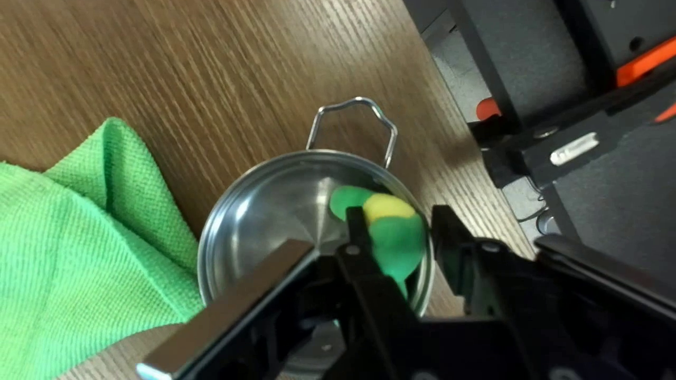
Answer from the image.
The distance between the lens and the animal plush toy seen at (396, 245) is 14 cm.
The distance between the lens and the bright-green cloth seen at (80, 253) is 18 cm.
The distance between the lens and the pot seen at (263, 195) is 18 cm.
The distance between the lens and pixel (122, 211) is 18 cm.
